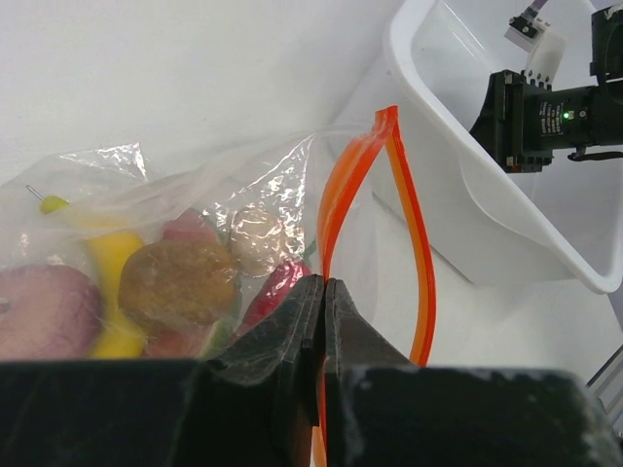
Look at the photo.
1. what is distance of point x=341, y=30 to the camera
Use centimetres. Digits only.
48.6
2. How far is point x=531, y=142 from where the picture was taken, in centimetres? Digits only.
39.9
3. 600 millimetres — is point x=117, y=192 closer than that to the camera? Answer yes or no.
yes
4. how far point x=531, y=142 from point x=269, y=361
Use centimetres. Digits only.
40.7
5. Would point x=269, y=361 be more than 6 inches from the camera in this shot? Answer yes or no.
no
